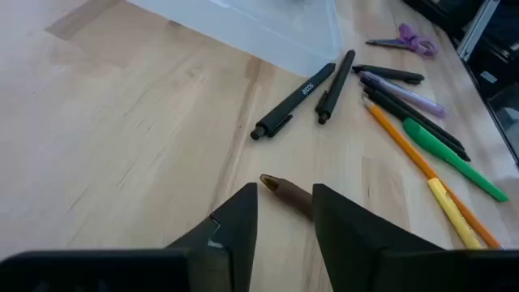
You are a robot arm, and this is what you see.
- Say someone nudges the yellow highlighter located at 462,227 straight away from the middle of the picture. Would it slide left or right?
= right
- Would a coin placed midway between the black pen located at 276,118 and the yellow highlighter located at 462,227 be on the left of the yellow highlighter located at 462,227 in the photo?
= yes
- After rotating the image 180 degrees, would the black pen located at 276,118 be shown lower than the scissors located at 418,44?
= no
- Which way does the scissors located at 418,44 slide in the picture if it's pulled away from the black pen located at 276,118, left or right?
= right
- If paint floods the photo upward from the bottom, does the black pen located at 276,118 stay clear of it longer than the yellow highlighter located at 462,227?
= yes
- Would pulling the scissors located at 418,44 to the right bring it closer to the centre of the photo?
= no
